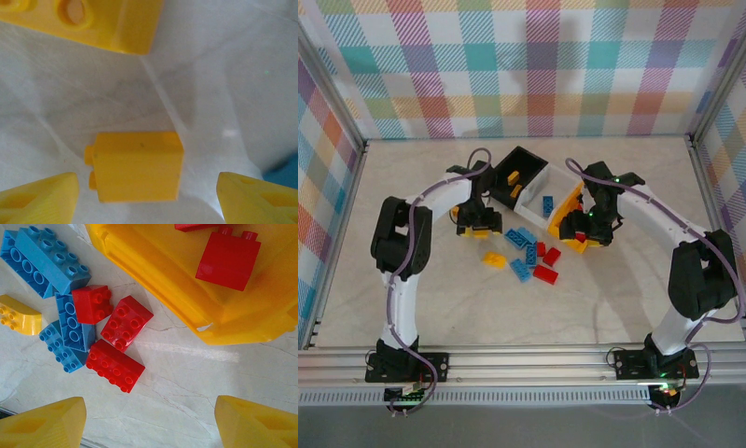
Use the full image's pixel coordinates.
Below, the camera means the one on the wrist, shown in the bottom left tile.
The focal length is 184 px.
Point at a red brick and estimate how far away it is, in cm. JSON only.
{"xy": [228, 258], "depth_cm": 11.4}
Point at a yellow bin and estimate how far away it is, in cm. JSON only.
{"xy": [153, 275], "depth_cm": 12.2}
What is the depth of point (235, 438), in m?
0.073
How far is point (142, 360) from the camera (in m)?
0.209
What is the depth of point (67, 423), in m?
0.074
